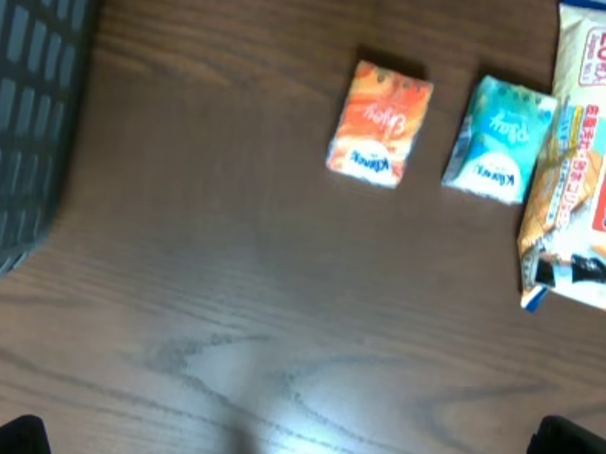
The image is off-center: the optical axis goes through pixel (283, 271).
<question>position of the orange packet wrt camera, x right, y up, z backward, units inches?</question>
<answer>(2.7, 4.5, -12.9)</answer>
